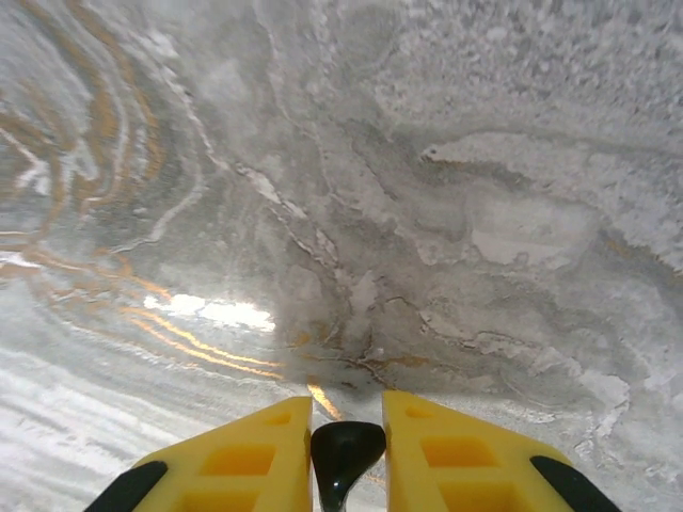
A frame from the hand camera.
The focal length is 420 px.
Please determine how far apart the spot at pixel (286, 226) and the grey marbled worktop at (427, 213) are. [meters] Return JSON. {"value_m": 0.030}
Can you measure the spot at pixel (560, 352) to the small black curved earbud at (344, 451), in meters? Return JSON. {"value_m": 0.053}
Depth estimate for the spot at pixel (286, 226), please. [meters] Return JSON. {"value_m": 0.091}
